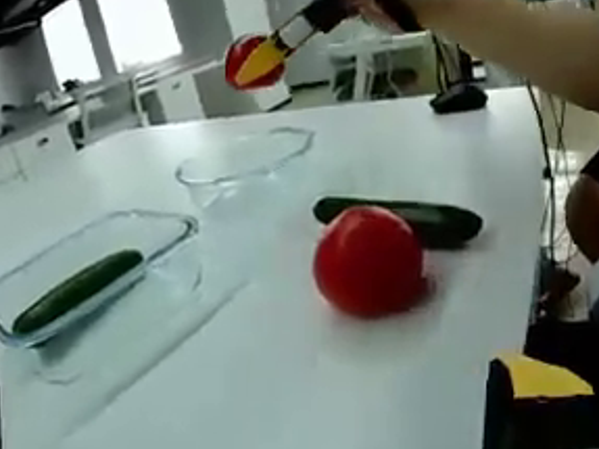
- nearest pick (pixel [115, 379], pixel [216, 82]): Pixel [115, 379].
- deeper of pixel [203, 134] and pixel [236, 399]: Pixel [203, 134].
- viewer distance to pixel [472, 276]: 30.7 cm.
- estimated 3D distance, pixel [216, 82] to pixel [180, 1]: 97.6 cm.
